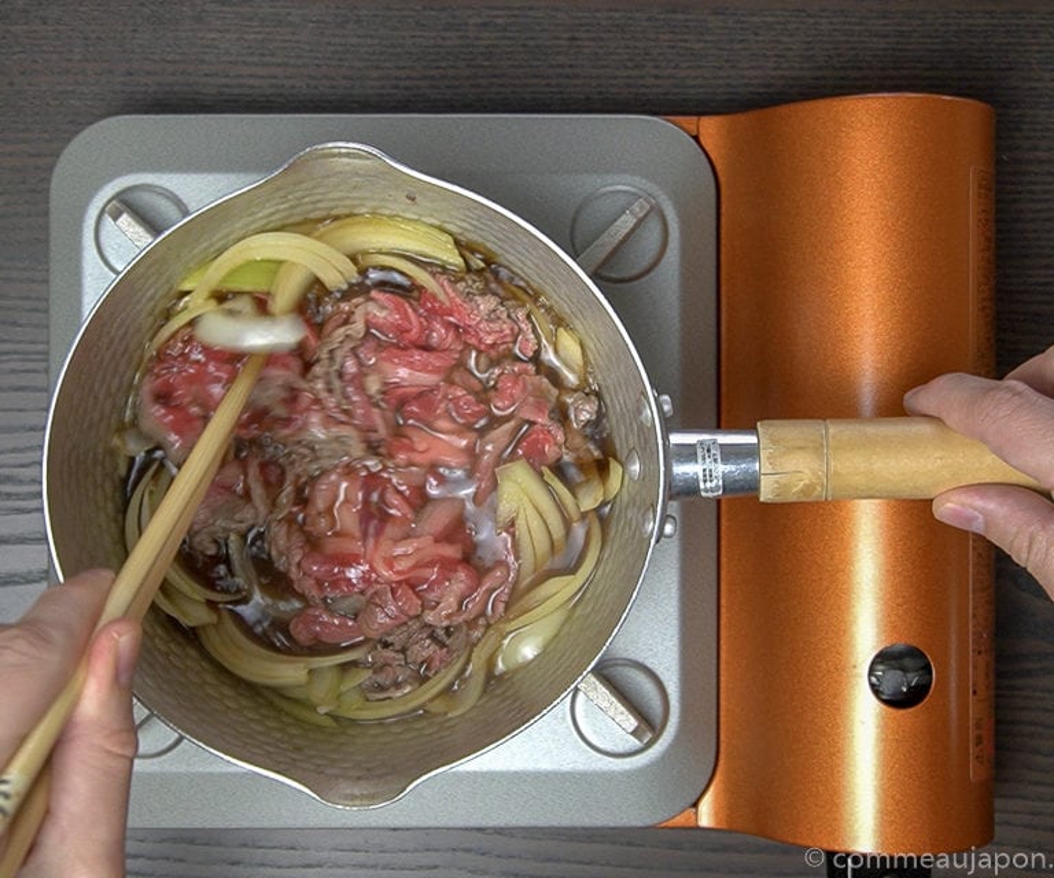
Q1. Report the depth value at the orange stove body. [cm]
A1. The orange stove body lies at roughly 53.0cm from the camera.

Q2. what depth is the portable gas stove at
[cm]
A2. The depth of the portable gas stove is 56.5cm.

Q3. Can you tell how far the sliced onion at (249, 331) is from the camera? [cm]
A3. From the viewpoint of this photo, the sliced onion at (249, 331) is 54.0cm away.

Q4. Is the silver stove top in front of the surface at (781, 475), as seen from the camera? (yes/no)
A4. no

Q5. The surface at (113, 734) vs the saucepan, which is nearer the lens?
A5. In the depth comparison of the surface at (113, 734) and the saucepan, the closer one is the surface at (113, 734).

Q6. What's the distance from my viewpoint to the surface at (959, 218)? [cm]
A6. Measured from the camera, the surface at (959, 218) is 52.9cm away.

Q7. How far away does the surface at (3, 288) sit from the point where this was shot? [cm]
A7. The distance from the camera to the surface at (3, 288) comes out to 61.1cm.

